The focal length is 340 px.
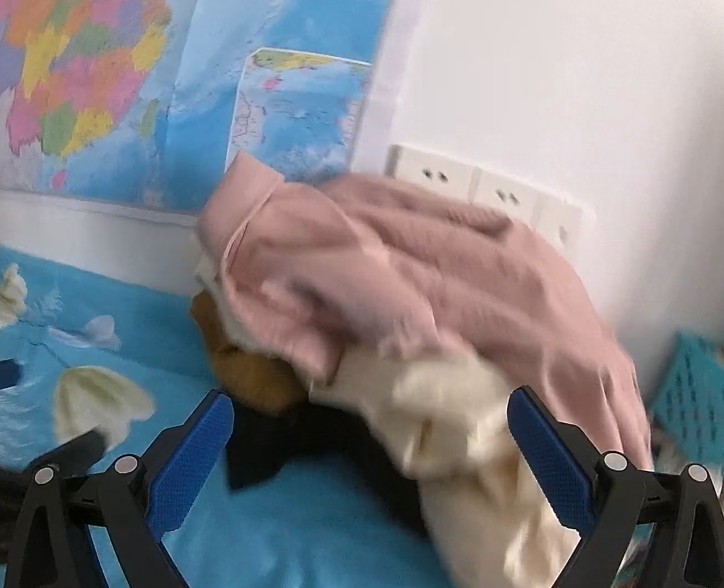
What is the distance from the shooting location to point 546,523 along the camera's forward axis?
0.474 ft

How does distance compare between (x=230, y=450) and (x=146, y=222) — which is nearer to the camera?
(x=230, y=450)

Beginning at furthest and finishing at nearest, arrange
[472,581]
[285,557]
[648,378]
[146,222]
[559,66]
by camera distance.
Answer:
[648,378] > [146,222] > [559,66] > [285,557] > [472,581]

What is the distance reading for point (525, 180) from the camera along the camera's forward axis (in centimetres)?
32.5

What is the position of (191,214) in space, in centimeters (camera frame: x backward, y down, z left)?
(-34.8, -9.0, 19.3)

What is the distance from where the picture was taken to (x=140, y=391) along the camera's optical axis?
29.5 centimetres

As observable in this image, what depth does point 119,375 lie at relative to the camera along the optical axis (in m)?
0.303

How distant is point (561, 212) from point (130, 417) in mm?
509

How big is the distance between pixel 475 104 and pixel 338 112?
138 millimetres

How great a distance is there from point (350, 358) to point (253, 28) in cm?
33.3

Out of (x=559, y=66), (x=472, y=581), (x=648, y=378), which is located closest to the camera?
(x=472, y=581)

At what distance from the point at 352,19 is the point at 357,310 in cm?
28.8

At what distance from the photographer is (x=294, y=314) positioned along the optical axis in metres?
0.227

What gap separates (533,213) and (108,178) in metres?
0.508

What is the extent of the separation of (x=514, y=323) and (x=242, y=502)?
24.9 centimetres

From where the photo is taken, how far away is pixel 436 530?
190mm

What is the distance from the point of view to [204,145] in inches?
12.36

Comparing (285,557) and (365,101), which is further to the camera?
(365,101)

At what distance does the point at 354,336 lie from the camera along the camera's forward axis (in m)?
0.234

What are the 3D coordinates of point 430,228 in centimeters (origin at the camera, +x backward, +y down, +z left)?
(-24.8, -4.9, -5.1)

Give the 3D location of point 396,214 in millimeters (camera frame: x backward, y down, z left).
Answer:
(-249, -59, -25)

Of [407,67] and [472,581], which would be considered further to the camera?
[407,67]

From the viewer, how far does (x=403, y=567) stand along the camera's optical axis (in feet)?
0.663
